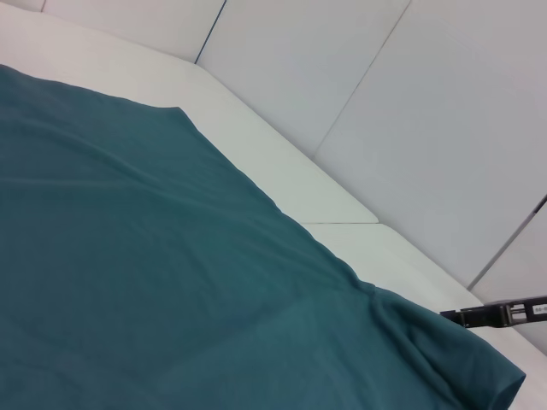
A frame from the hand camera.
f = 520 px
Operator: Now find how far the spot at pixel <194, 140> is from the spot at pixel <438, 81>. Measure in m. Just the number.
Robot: 0.415
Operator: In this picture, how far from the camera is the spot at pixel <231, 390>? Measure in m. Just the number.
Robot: 0.360
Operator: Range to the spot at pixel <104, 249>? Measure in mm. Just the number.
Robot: 419
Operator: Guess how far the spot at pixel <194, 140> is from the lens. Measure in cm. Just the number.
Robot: 75.4
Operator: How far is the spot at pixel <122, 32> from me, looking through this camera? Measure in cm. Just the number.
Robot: 101.8
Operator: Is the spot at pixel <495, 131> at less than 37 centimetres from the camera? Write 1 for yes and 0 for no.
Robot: 0
